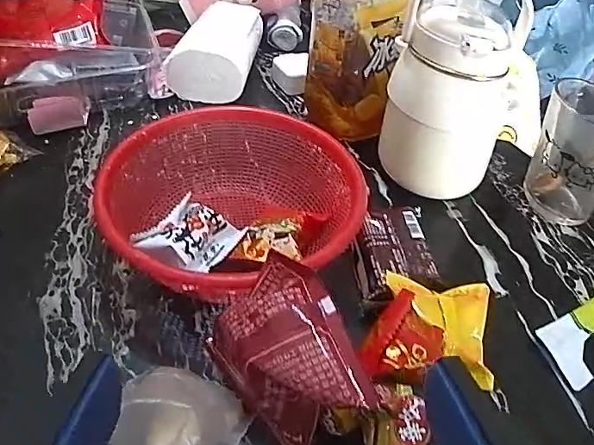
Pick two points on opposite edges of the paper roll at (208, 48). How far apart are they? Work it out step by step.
True span ≈ 7.4 cm
Endpoints: (183, 39), (252, 66)
Span in the image = sqrt((252 - 183)^2 + (66 - 39)^2) = 74 px
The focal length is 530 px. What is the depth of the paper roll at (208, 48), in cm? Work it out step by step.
Depth = focal length * true span / span in the image = 530 * 7.4 / 74 = 53.0 cm
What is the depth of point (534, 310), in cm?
35.0
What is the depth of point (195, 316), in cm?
33.7
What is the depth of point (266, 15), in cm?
61.5
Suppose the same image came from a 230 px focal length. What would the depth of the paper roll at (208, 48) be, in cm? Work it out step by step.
Depth = focal length * true span / span in the image = 230 * 7.4 / 74 = 23.0 cm
